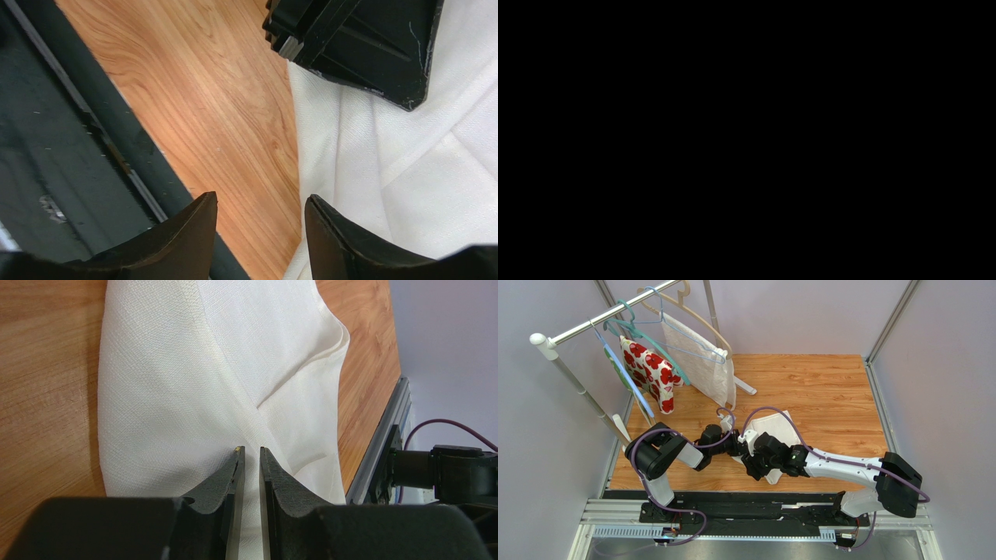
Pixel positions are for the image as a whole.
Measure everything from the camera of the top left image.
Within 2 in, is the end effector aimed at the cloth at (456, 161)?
No

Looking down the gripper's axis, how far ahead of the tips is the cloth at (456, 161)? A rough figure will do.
4 cm

